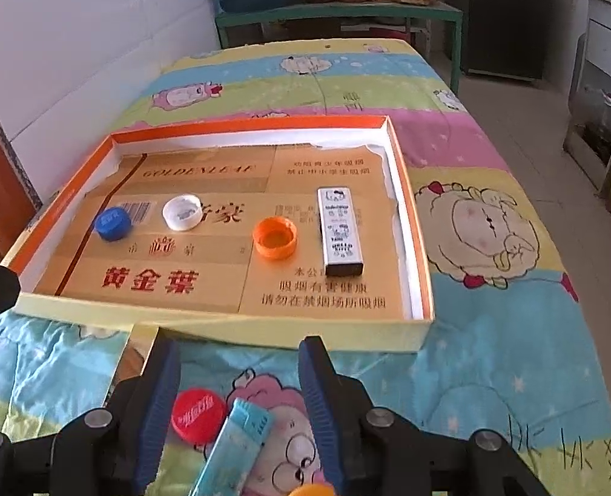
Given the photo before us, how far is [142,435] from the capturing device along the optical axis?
6.8 cm

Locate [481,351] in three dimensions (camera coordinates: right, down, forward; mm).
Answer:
(108, 60, 200)

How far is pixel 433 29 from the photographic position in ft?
6.537

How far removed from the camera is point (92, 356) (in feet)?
0.667

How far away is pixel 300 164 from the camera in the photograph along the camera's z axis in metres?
0.340

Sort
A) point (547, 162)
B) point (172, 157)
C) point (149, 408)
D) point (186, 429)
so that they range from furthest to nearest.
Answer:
point (547, 162)
point (172, 157)
point (186, 429)
point (149, 408)

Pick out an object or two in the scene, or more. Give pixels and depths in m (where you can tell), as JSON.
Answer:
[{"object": "lighter", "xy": [339, 230], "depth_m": 0.257}, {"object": "tray", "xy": [221, 312]}]

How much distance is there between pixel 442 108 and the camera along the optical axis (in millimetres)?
428

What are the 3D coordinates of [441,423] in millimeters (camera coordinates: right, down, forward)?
(75, 91, 172)

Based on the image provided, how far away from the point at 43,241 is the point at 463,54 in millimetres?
2259

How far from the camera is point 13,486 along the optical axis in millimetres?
47

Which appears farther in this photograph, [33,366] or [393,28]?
[393,28]

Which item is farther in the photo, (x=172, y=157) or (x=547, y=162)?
(x=547, y=162)

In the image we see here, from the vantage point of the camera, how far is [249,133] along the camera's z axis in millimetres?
358

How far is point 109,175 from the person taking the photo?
0.356 m

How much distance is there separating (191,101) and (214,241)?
1.037ft

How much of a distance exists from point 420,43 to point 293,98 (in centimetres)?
196.8

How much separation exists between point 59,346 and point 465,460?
9.70 inches
